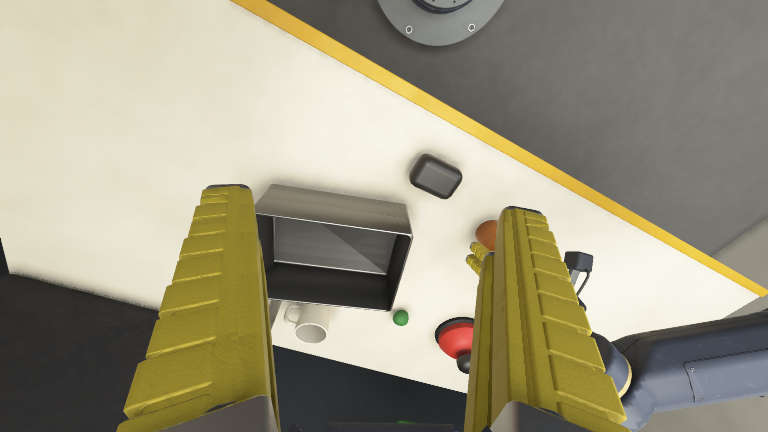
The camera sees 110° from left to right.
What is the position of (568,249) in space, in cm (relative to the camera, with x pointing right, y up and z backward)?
(46.9, -8.5, -69.0)

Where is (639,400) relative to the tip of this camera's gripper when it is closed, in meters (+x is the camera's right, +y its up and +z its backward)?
(0.264, -0.181, -0.131)

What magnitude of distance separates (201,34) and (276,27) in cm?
12.1

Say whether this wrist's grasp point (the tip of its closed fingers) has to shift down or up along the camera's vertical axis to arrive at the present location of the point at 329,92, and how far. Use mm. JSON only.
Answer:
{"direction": "up", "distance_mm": 228}

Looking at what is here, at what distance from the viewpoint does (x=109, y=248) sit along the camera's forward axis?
646 millimetres

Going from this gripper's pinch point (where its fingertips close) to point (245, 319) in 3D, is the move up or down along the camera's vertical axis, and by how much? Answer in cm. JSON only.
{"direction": "down", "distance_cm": 1.8}

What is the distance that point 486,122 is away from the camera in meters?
1.30

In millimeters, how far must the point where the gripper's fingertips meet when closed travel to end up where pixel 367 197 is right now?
453

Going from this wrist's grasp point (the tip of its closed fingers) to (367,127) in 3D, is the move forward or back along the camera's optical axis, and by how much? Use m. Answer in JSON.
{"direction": "forward", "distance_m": 0.371}

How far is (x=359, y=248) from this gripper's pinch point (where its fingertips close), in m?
0.52

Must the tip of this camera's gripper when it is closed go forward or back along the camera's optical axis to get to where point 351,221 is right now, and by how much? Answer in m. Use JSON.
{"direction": "forward", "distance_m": 0.355}

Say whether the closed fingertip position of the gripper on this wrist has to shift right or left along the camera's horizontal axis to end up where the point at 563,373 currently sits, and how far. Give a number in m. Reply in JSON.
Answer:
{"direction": "right", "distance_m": 0.045}

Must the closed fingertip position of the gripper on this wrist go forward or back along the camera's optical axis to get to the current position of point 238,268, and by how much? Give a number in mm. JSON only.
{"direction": "back", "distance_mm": 65}

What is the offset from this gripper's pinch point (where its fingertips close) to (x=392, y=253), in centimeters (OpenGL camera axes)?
(2.4, -8.5, -52.2)

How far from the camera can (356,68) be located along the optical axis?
46.2 cm

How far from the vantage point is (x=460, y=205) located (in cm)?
61.3

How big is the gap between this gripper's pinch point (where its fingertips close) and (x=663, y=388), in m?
0.37

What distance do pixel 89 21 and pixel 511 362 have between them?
69.2cm

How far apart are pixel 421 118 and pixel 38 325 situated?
3.148ft

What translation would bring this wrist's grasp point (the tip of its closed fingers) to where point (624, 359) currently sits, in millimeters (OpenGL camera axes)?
(267, -150, -151)
